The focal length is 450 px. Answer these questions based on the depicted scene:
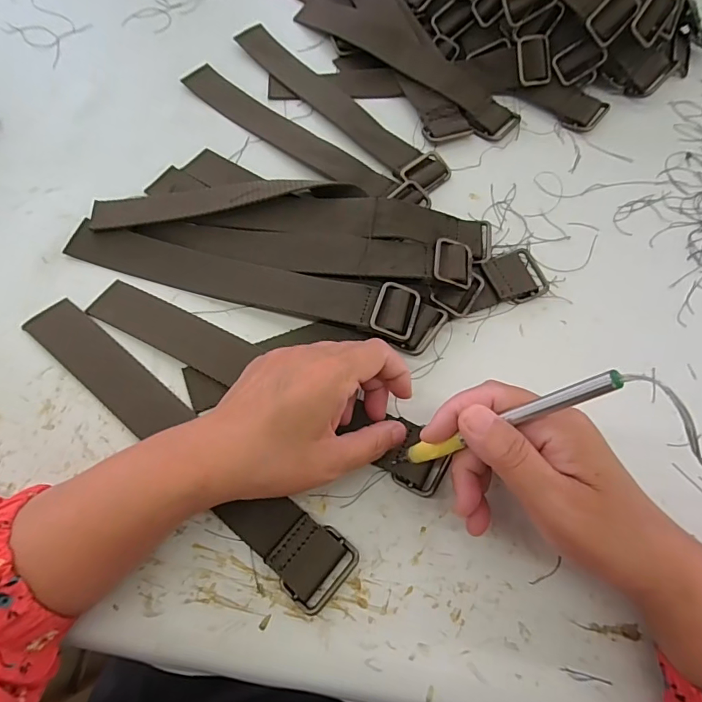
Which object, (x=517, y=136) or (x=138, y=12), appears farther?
(x=138, y=12)

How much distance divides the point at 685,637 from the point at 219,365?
0.967 feet

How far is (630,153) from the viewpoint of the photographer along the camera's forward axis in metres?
0.405

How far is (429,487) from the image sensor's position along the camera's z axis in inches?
10.93

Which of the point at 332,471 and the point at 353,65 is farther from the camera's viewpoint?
the point at 353,65

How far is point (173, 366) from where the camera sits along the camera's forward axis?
12.47 inches

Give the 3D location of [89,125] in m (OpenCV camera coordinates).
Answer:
(-0.241, -0.207, 0.416)

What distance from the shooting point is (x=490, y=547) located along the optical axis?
0.897ft

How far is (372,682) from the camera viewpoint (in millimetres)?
240

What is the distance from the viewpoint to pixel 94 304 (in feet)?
1.090

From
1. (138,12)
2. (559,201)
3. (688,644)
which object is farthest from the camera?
(138,12)

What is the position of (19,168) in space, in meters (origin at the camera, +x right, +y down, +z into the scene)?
(-0.289, -0.159, 0.394)

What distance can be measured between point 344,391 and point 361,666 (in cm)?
14.8

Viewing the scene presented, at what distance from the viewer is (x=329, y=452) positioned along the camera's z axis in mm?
251

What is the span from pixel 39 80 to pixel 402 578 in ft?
1.797

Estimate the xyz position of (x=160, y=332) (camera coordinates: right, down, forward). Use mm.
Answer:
(-138, -14, 327)

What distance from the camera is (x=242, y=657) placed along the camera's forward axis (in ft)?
0.801

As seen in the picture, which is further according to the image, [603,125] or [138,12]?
[138,12]

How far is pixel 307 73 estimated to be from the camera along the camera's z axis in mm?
446

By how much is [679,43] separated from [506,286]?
1.094 feet

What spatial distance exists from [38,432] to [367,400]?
0.697ft

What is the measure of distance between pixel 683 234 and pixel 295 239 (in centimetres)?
31.5

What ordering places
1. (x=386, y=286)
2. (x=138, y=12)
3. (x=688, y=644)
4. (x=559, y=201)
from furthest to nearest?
(x=138, y=12)
(x=559, y=201)
(x=386, y=286)
(x=688, y=644)
